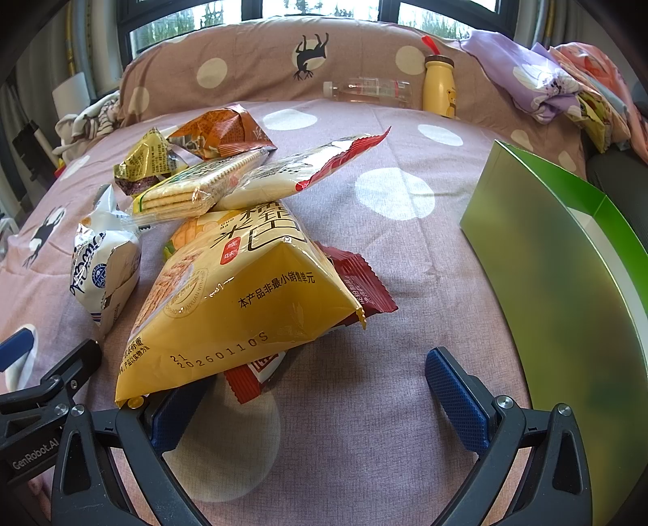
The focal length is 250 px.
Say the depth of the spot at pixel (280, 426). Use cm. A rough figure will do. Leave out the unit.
9

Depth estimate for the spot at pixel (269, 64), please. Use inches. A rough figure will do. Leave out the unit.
14

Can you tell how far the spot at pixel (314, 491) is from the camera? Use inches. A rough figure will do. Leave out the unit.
3

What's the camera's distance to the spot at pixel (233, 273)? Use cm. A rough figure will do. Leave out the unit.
6

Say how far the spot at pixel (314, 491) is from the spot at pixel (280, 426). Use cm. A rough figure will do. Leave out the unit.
3

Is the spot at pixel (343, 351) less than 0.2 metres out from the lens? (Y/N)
Y

